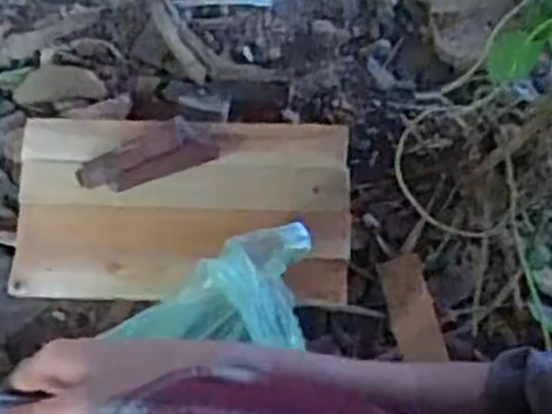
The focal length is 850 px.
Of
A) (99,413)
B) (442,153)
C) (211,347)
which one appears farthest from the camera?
(442,153)

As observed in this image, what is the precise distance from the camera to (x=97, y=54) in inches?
41.18

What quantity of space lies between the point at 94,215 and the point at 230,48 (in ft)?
1.078

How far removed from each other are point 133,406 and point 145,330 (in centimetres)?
37.6

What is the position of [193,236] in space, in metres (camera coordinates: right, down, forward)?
(-0.080, 0.029, 0.828)

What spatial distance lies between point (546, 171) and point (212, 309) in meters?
0.335

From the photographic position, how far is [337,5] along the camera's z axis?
1137mm

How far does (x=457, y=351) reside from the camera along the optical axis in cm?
80.7

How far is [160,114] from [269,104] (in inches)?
5.03

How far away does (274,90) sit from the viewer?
1012 mm

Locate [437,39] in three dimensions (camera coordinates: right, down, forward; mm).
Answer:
(205, -213, 1075)

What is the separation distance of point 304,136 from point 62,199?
0.247 meters

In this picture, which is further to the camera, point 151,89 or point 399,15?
point 399,15

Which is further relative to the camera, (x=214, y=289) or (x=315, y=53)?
(x=315, y=53)

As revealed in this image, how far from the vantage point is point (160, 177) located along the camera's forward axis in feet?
2.718

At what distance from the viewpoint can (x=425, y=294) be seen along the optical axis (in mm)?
840

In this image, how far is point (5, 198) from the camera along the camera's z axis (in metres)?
0.941

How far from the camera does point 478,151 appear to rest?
2.599 ft

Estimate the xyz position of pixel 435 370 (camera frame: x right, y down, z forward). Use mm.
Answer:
(93, 95, 494)

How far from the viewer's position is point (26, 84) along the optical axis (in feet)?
3.330

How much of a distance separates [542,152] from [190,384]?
523 mm

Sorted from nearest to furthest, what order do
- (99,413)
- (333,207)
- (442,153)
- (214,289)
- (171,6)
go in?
(99,413) → (214,289) → (333,207) → (442,153) → (171,6)
